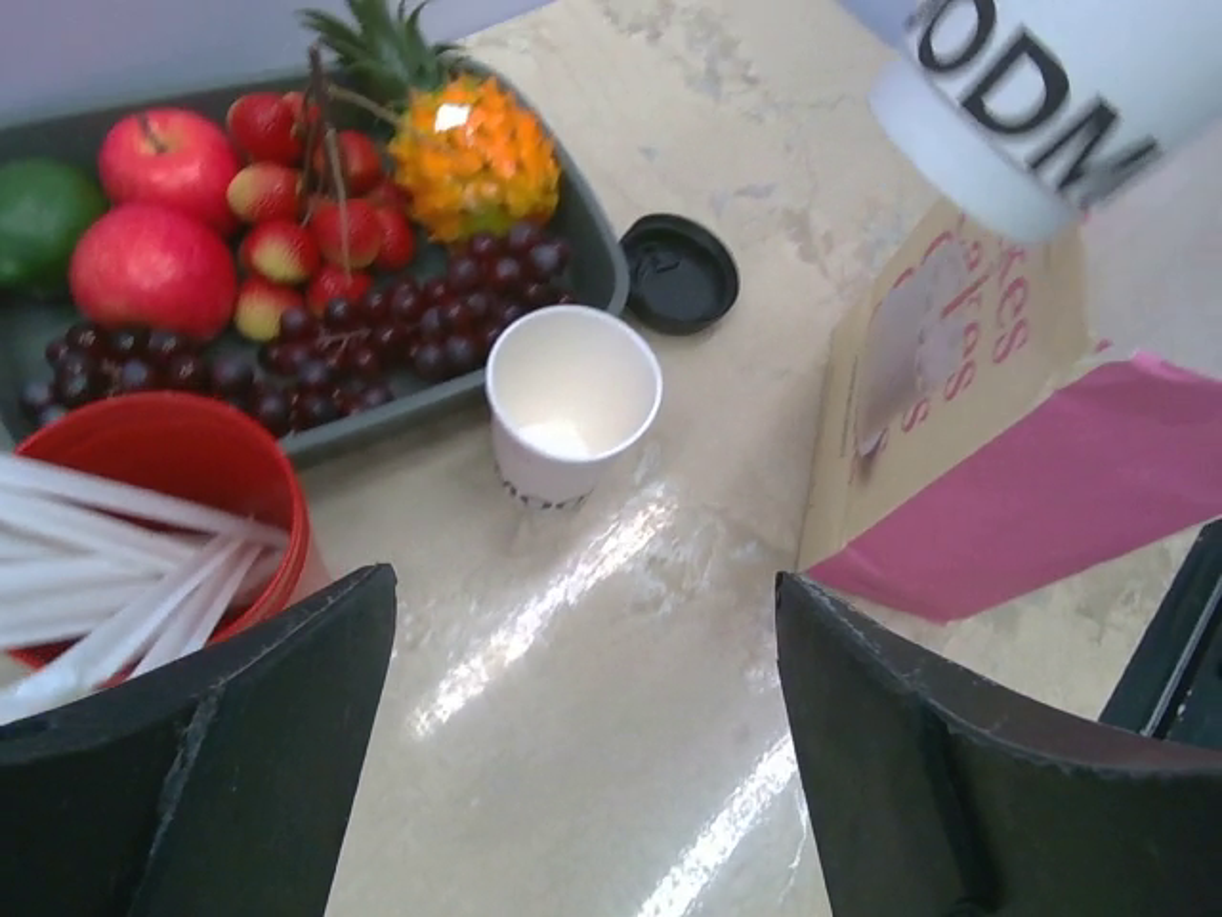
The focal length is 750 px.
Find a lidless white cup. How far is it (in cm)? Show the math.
Position in the image: (575, 377)
Opposite edges: (497, 343), (618, 453)
Apparent span = sqrt((618 - 497)^2 + (453 - 343)^2) = 164 px
Actual span ≈ 8.2 cm
Depth = focal length * actual span / apparent span = 750 * 8.2 / 164 = 37.5 cm
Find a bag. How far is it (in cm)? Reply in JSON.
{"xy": [1016, 434], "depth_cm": 29.9}
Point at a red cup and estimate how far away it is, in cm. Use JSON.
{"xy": [188, 447], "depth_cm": 30.3}
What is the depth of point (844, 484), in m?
0.447
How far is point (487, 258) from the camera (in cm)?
44.0
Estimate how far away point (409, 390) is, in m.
0.457
